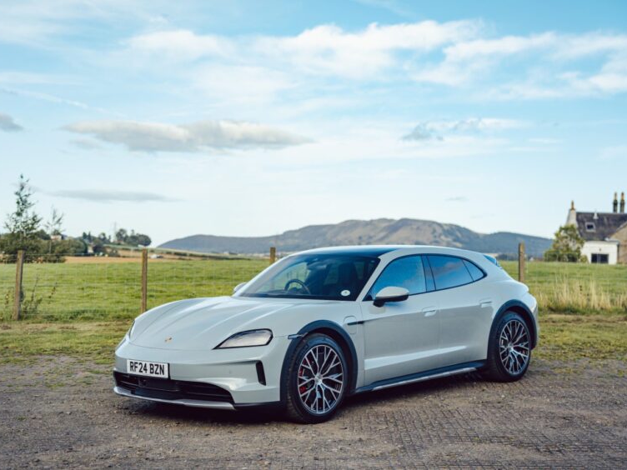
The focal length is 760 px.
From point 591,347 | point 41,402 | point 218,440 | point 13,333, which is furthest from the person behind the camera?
point 13,333

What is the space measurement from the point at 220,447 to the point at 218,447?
35 mm

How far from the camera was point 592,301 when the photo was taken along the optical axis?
58.6 ft

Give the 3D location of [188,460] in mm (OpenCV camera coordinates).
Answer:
(-859, 1554, 5209)

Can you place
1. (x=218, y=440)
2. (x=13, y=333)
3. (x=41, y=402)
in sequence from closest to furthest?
(x=218, y=440) → (x=41, y=402) → (x=13, y=333)

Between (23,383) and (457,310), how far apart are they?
4.84 m

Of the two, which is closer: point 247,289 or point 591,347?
point 247,289

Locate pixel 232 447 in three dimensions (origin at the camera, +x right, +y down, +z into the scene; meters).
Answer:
(-0.60, 1.57, 5.60)

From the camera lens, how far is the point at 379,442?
574 cm

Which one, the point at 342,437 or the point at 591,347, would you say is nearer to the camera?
the point at 342,437

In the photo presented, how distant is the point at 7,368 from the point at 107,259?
35.9ft

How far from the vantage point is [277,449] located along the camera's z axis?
552cm

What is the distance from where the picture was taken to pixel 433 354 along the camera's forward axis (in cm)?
762

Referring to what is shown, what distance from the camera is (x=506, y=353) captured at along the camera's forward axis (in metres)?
8.50

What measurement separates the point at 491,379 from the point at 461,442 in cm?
299

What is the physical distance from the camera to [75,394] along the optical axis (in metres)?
7.74

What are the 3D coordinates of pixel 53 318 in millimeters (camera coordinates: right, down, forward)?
(-5589, 1804, 16278)

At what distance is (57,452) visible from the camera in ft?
17.8

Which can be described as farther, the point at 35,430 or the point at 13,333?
the point at 13,333

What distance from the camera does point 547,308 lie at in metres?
18.0

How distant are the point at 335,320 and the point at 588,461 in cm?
238

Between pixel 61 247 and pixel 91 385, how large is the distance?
37435 mm

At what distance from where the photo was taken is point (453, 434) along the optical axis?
598 centimetres
